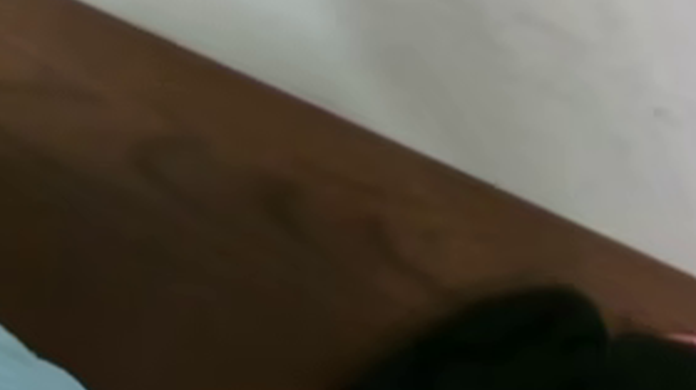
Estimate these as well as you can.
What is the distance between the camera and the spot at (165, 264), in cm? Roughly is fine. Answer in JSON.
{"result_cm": 51}
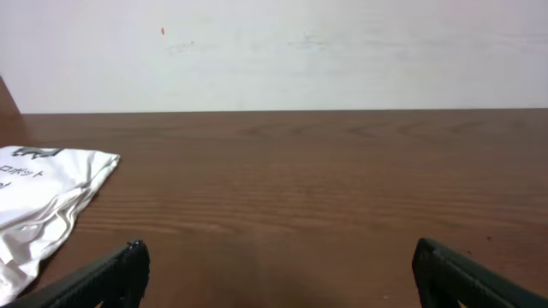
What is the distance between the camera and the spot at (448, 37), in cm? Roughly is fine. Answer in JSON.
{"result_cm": 56}
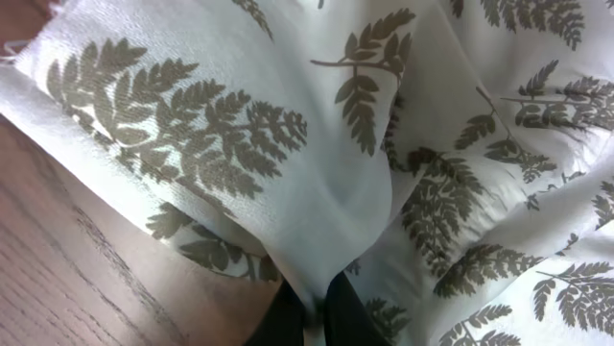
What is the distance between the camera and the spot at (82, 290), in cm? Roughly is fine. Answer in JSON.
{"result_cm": 16}
